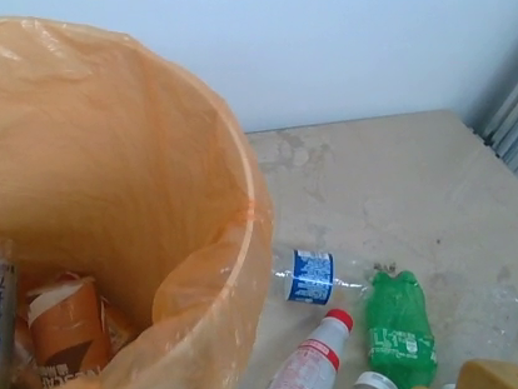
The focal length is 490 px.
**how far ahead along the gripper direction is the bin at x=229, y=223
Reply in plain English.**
The forward offset of the bin at x=229, y=223 from the gripper's fingertips along the tool axis is 13.3 centimetres.

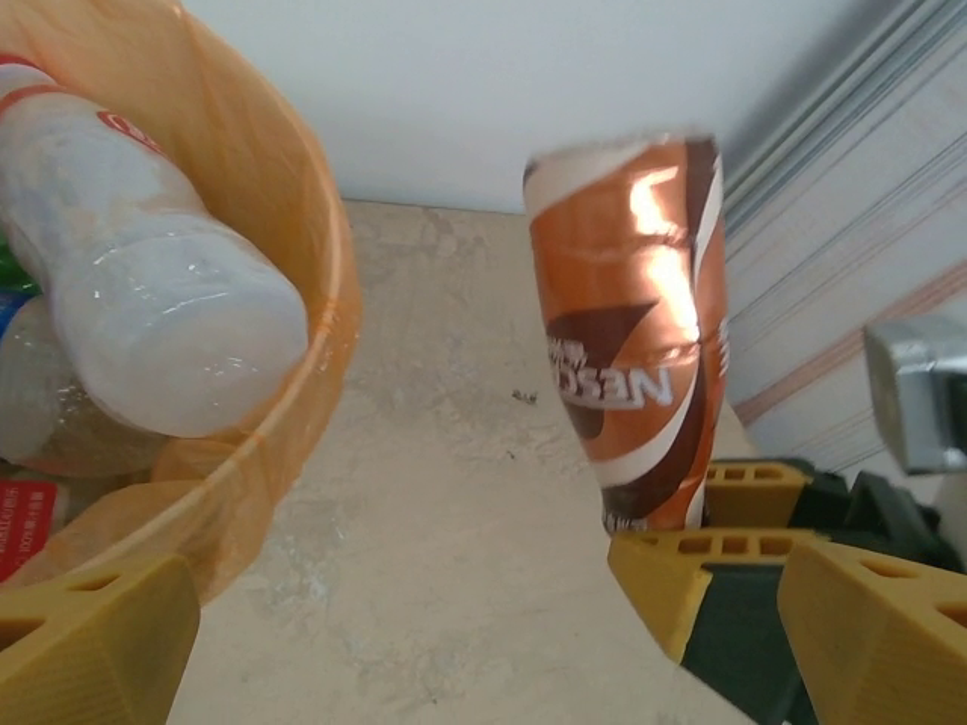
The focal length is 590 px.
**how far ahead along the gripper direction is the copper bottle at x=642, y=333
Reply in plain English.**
The forward offset of the copper bottle at x=642, y=333 from the gripper's fingertips along the tool axis is 8.8 centimetres.

